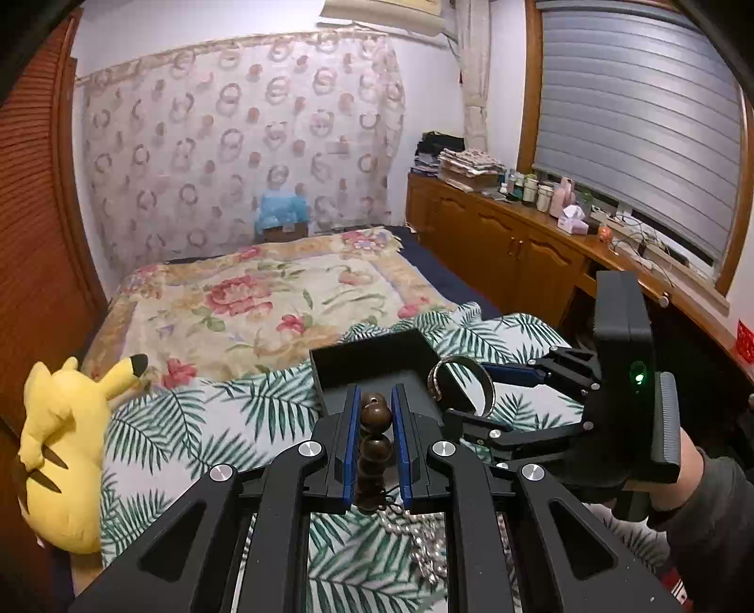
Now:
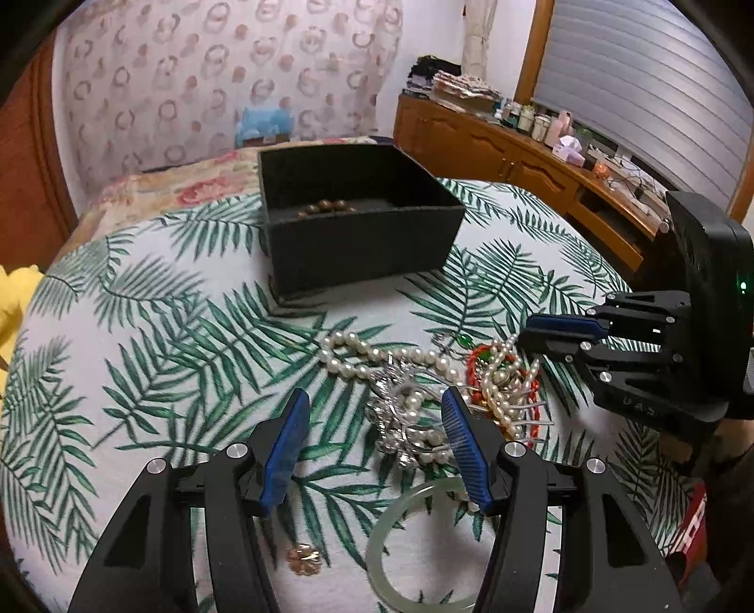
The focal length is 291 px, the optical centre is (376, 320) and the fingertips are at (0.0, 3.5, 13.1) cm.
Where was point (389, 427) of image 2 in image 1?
[424, 563]
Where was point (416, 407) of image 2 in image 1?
[439, 549]
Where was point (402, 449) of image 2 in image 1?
[431, 573]
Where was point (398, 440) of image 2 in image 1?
[429, 569]
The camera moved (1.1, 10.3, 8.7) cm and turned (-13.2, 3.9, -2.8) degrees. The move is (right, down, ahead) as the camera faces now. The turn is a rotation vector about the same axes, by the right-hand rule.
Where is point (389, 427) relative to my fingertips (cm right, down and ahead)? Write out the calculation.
In image 1: (424, 563)
Lens distortion: too large to triangulate
Depth by eye ~ 12.1 cm
Right of the camera ~ 0.6 cm
Down from the camera ~ 4.7 cm
From the fingertips = (right, down, depth) - fingertips = (0.6, 4.7, 12.1) - (0.0, 3.5, 13.1) = (0.6, 1.2, -1.0) cm
Between the fingers? yes
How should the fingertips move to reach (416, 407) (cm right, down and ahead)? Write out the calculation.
In image 1: (439, 549)
Lens distortion: too large to triangulate
Depth by eye ~ 13.1 cm
Right of the camera ~ 1.9 cm
Down from the camera ~ 4.1 cm
From the fingertips = (right, down, depth) - fingertips = (1.9, 4.1, 13.1) - (0.0, 3.5, 13.1) = (1.9, 0.6, 0.0) cm
Between the fingers? yes
